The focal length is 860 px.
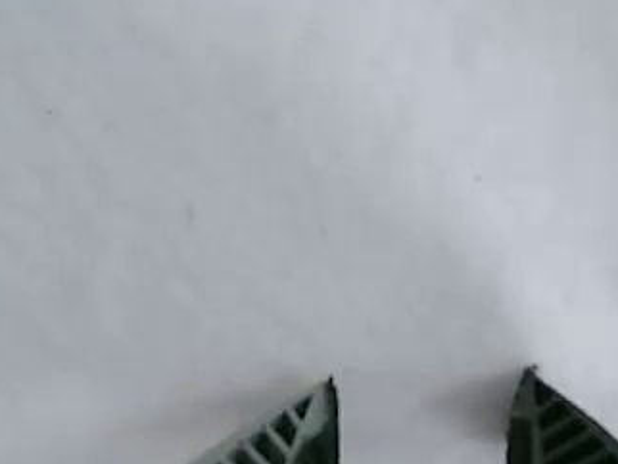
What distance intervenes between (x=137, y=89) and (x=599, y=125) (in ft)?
0.21

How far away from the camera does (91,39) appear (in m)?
0.12

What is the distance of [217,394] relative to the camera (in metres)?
0.13

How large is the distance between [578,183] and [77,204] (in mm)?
71

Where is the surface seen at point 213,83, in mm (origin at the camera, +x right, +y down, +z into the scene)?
(-13, -21, 124)

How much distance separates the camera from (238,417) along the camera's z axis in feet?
0.43

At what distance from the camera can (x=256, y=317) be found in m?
0.13

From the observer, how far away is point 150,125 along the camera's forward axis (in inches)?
4.95

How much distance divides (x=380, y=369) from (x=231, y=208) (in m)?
0.03

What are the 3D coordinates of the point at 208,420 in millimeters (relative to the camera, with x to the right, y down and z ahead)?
(-15, 28, 131)

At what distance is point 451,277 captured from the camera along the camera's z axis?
0.12 meters

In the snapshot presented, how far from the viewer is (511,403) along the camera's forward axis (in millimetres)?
123

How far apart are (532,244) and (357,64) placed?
0.04 m

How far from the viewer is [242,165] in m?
0.12

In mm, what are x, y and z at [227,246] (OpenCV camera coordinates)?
(-12, 2, 127)

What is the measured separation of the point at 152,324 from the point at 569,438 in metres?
0.06

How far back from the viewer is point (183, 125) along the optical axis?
4.93 inches
